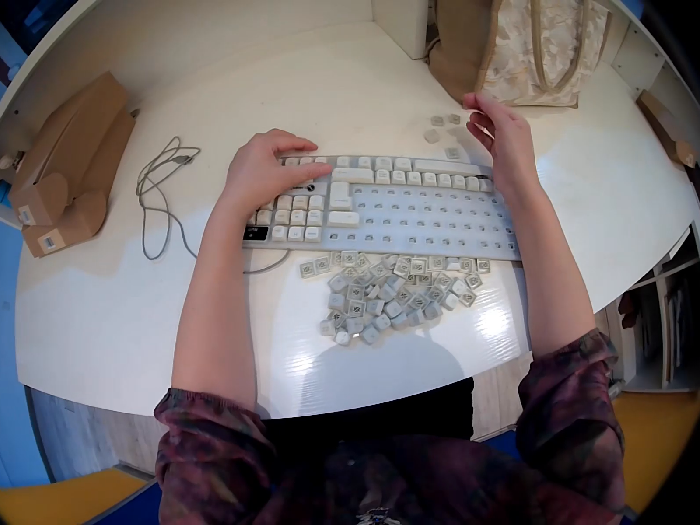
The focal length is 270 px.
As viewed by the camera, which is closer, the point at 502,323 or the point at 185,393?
the point at 185,393

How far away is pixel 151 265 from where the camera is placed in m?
0.31

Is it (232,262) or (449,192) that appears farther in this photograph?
(449,192)

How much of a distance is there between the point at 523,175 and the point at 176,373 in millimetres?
404

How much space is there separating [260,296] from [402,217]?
0.600 ft

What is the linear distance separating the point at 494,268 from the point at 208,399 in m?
0.33

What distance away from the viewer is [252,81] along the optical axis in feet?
1.20

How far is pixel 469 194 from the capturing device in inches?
11.74

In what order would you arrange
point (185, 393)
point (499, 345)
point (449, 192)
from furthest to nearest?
point (449, 192)
point (499, 345)
point (185, 393)

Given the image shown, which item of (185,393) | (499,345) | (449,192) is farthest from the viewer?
(449,192)

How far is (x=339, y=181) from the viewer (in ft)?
0.99

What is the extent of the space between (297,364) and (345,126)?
1.028 ft

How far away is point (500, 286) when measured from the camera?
0.921 ft

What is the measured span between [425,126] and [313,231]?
0.760 ft

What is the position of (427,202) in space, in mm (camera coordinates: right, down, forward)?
(91, -69, 298)

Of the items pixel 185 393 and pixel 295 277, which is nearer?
pixel 185 393

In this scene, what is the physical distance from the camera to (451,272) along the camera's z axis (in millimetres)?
289

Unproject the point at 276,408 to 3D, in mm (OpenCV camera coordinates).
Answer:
(-77, 163, 258)

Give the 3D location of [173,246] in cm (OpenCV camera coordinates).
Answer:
(-24.0, -2.1, 31.3)

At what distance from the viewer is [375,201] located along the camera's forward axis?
0.986ft

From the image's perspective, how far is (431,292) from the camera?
0.28 metres

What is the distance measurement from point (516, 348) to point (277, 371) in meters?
0.28

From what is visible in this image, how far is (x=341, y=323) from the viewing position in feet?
0.90
